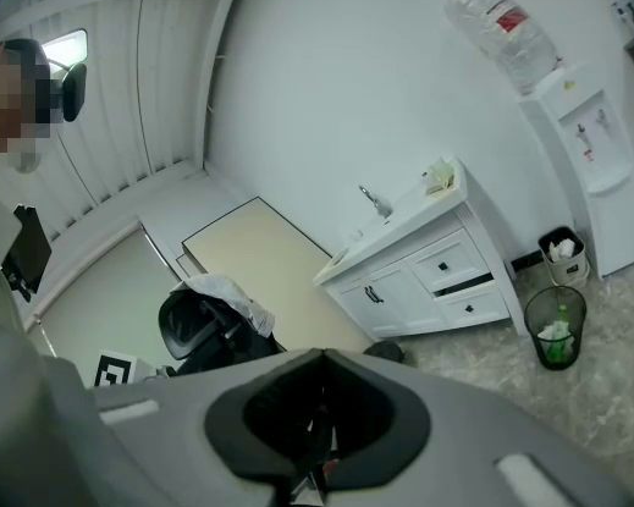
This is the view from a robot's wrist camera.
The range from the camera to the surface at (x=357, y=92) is 81.4 centimetres.
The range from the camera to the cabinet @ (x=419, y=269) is 72.5 centimetres.
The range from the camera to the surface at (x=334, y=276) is 109.1 centimetres.
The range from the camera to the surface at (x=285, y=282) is 146.2 centimetres.
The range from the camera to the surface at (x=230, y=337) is 51.7 centimetres.
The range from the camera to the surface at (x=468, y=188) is 76.2 centimetres.
